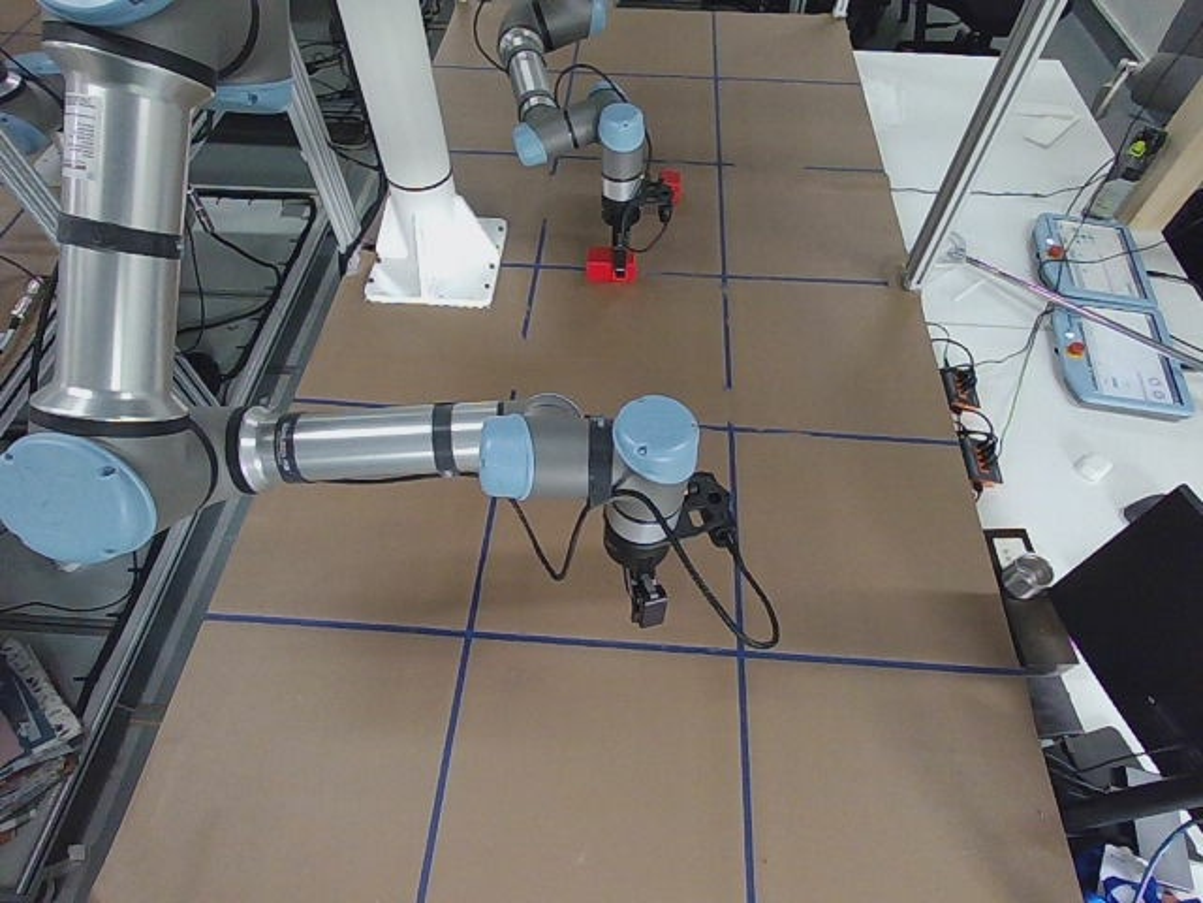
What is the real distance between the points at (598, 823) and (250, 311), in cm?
218.8
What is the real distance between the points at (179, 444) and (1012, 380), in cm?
148.4
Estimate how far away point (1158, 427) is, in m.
1.373
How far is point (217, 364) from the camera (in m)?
2.276
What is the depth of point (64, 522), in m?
0.567
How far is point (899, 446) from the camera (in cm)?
121.8
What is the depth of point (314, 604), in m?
1.052
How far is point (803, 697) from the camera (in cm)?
97.4
